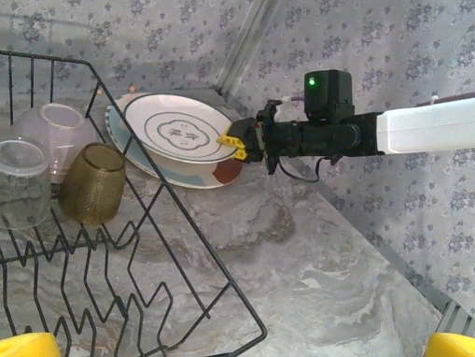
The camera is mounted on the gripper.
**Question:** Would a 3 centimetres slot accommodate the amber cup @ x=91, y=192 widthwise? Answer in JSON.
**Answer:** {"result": false}

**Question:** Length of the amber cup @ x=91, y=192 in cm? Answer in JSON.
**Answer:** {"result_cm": 9.7}

